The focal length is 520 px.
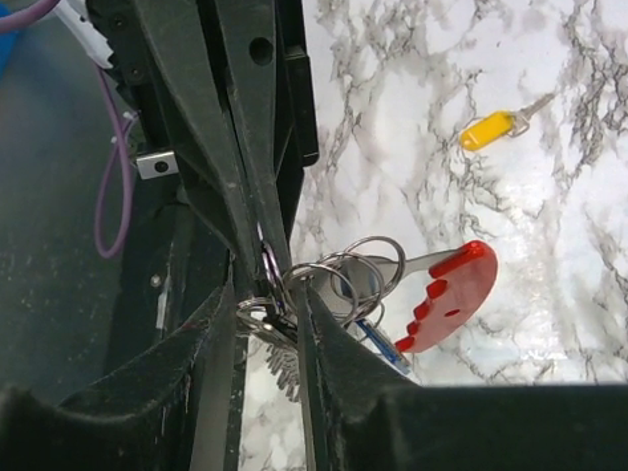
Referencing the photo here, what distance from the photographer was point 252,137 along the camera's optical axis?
0.167m

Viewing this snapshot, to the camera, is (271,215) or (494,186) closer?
(271,215)

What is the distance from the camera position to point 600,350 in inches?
15.08

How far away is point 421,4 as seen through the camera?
55.1 centimetres

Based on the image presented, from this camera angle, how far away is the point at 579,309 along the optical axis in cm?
39.7

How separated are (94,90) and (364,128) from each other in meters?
0.380

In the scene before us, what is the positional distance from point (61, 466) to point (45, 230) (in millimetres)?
633

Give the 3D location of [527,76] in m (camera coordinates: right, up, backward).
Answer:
(0.194, 0.145, -0.481)

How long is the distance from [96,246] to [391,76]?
1.196ft

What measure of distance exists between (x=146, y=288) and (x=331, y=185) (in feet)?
0.704

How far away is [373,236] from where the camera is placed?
1.547 ft

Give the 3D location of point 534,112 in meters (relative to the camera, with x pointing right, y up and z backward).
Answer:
(0.194, 0.109, -0.466)

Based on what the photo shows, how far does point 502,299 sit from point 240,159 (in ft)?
1.016

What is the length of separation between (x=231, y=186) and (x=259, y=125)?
2.2 cm

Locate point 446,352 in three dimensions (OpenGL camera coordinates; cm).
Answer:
(10.4, -9.2, -41.5)

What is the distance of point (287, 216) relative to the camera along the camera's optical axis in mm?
201

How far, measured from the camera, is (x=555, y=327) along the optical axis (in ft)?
1.306

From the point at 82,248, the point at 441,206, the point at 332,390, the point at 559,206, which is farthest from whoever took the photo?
the point at 82,248

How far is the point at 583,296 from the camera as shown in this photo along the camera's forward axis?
1.312 ft

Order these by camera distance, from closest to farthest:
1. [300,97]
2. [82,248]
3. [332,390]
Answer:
1. [332,390]
2. [300,97]
3. [82,248]

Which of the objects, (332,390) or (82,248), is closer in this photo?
(332,390)

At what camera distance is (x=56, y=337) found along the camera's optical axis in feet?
1.767
